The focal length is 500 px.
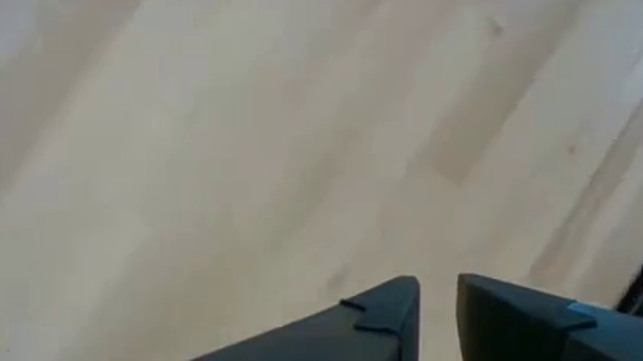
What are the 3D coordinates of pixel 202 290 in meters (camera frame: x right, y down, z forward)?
(-0.092, 0.087, 0.404)

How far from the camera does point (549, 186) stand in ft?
1.41

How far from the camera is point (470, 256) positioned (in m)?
0.42

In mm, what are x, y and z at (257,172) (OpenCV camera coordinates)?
(-48, -6, 405)

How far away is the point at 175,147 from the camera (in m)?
0.40

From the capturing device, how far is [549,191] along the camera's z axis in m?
0.43

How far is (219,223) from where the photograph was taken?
404 millimetres

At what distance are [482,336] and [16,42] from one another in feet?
1.34

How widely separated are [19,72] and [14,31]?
0.03m

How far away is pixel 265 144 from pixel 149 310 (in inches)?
6.16

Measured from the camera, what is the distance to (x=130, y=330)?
40.0 cm

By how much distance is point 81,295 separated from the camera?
396 millimetres

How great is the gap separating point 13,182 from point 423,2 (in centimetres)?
33.9

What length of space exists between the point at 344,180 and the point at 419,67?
11.2 cm

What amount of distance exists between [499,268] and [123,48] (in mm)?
350

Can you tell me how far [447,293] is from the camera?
0.42 meters

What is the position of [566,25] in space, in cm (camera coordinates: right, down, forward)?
(21.5, -13.7, 42.6)

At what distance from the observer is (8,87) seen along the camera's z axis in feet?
1.27
